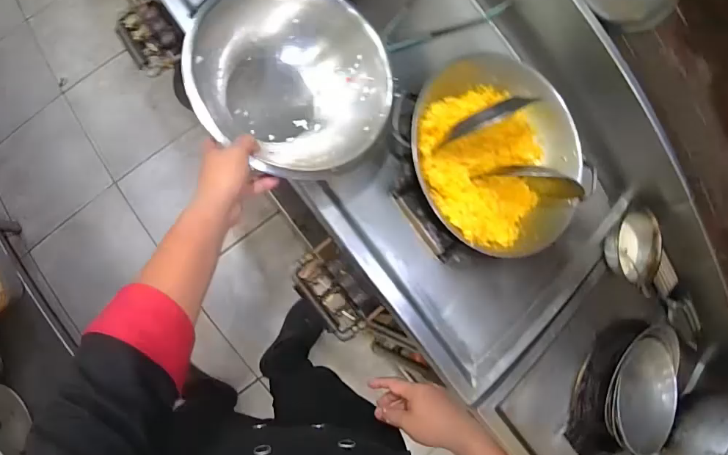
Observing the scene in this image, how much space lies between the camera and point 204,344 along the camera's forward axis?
4.660ft

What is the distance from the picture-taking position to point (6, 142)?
4.064 ft

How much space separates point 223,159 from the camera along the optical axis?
1.608 ft

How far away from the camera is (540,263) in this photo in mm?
880

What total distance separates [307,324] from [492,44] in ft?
3.26

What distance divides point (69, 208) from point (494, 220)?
1.31 m

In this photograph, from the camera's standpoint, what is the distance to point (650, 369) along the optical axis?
0.89 m

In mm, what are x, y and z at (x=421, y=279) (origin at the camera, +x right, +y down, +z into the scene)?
(103, 94, 807)

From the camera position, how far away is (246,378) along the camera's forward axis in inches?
55.26

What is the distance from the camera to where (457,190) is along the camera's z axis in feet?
2.47

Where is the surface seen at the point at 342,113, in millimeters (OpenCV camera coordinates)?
(-34, -185, 718)

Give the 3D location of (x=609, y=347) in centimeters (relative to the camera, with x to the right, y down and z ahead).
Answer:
(57.0, 28.3, 91.2)

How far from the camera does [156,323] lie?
35.5 cm

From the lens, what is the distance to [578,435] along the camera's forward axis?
0.92 metres
